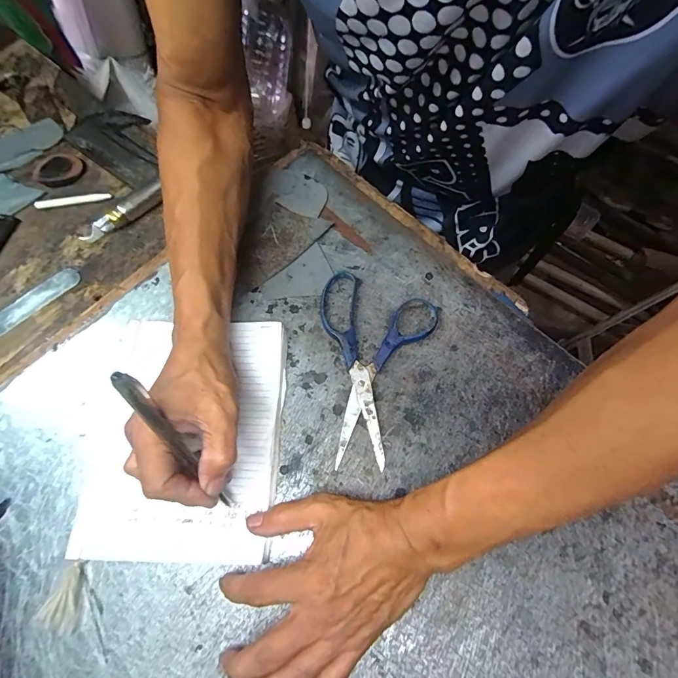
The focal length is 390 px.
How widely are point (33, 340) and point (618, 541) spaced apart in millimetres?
563

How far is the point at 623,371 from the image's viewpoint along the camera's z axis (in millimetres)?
188

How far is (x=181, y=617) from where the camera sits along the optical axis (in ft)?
0.934

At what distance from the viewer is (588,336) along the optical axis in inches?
47.60

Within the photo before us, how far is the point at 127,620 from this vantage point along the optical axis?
284 millimetres

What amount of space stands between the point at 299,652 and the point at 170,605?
0.353 ft

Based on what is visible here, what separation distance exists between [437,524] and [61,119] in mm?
706

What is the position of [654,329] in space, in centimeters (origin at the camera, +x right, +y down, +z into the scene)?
(15.5, -0.5, 19.0)

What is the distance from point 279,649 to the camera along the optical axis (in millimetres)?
248

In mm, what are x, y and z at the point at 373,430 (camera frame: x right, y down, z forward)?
(29, 79, 330)

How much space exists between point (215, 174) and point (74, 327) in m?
0.206

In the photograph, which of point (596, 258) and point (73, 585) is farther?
point (596, 258)

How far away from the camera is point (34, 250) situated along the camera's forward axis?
1.453 feet

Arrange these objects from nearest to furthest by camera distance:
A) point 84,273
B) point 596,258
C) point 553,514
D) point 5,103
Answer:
point 553,514 → point 84,273 → point 5,103 → point 596,258

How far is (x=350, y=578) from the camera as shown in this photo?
254 mm

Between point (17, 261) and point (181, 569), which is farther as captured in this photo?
point (17, 261)

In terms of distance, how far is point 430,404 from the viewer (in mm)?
342

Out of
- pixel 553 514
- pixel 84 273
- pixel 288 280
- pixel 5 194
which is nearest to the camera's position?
pixel 553 514

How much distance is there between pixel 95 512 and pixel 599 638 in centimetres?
38.9

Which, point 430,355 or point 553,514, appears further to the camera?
point 430,355

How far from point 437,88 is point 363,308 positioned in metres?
0.187

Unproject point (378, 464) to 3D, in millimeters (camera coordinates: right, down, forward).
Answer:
(33, 105, 323)

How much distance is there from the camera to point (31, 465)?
1.072 feet
